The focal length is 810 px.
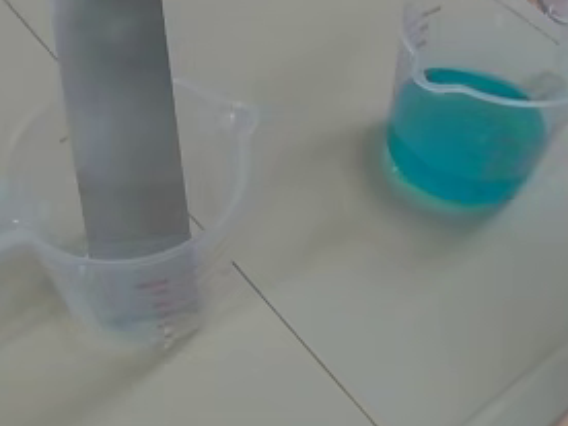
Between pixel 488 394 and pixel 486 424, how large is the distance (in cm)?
1.4

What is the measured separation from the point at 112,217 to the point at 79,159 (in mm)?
28

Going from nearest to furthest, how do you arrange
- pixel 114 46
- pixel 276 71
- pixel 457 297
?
1. pixel 114 46
2. pixel 457 297
3. pixel 276 71

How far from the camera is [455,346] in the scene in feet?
1.189

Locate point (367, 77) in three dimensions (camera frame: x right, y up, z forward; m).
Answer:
(0.046, 0.077, 0.459)

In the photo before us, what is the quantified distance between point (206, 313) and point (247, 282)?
25 mm

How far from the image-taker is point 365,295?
374mm

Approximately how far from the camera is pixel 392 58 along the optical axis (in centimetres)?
46.9

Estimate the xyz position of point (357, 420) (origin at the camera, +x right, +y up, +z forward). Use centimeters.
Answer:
(2.9, -8.4, 33.7)

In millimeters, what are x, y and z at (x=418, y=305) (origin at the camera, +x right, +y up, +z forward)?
(60, -41, 373)

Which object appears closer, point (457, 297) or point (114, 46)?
point (114, 46)

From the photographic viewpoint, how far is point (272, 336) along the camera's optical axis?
35.6cm

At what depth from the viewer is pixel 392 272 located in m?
0.382

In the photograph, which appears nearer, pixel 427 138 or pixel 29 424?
pixel 29 424

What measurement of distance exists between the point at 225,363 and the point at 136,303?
46 mm

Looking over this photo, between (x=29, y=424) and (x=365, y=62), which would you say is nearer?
(x=29, y=424)

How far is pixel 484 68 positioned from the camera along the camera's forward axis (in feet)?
1.433

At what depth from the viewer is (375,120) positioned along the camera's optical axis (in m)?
0.439

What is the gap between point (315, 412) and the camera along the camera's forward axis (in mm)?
337

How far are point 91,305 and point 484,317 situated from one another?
6.84 inches

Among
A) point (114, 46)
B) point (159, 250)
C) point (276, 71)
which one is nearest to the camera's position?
point (114, 46)

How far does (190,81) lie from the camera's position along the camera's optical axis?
0.445 metres

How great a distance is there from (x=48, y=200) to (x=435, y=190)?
185mm
